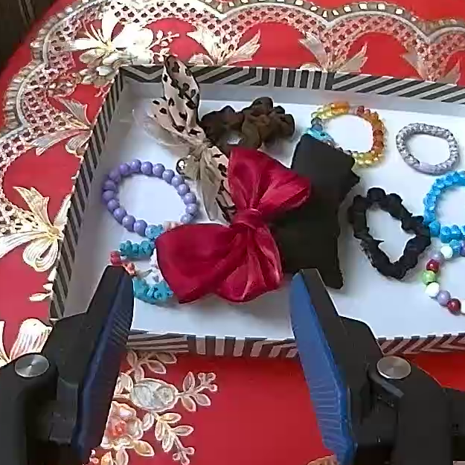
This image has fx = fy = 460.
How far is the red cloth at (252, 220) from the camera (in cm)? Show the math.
Physical size ≈ 10.6 cm
Endpoints: (184, 303), (293, 172)
Size in the image = √((293 − 184)² + (303 − 172)²) = 170 px
Distance from the camera = focal length × physical size / size in the image = 460 × 10.6 / 170 = 28.7 cm
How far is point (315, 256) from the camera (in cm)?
27.1
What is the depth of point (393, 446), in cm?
6.3
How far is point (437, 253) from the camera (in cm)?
29.0
